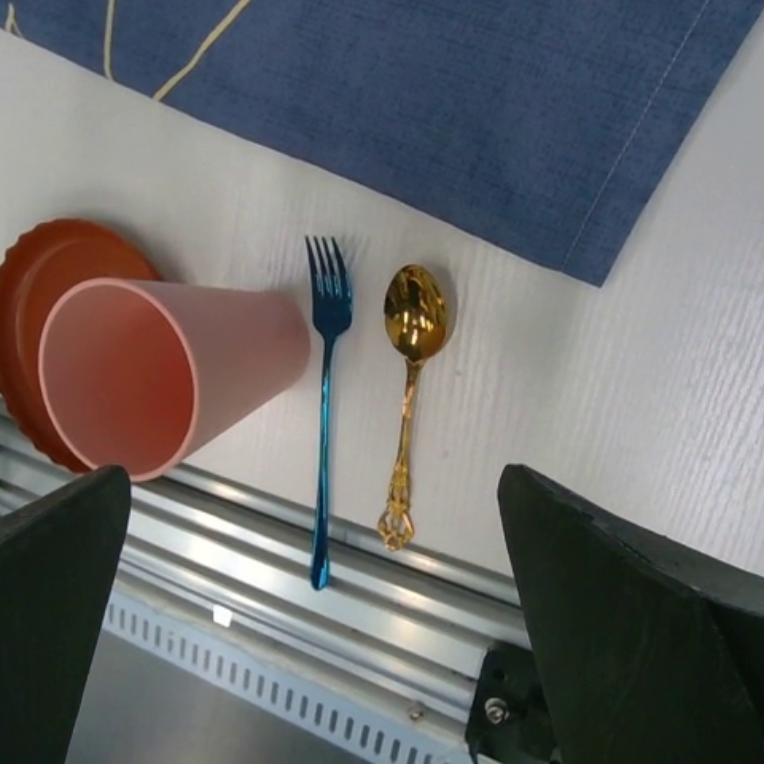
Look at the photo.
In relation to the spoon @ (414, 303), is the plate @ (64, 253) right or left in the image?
Left
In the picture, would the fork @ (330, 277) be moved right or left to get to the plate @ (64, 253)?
Left
